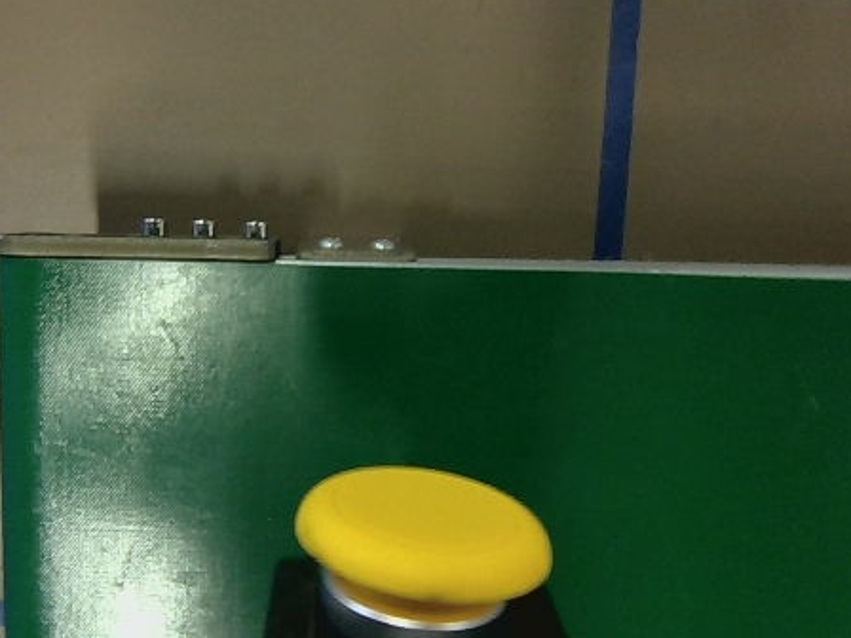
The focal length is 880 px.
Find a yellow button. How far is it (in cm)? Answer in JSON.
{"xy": [409, 534], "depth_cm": 14.5}
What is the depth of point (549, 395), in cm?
24.7
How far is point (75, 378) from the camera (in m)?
0.247
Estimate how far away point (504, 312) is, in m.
0.244
